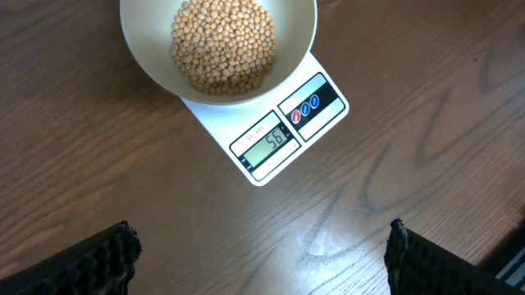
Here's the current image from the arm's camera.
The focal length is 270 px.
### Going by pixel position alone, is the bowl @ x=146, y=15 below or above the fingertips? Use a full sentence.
The bowl @ x=146, y=15 appears above the fingertips in the frame.

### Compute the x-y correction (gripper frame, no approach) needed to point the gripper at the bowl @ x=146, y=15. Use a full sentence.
The gripper is lined up with the bowl once it moves 11.1 centimeters to the left and 7.5 centimeters up.

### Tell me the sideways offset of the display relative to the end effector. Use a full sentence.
The TCP must translate sideways to align with the display, by 1.2 centimeters to the right.

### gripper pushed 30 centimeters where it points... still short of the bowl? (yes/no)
No.

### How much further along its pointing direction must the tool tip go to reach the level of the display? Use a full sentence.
To be level with the display, the gripper must still advance 21.3 centimeters.

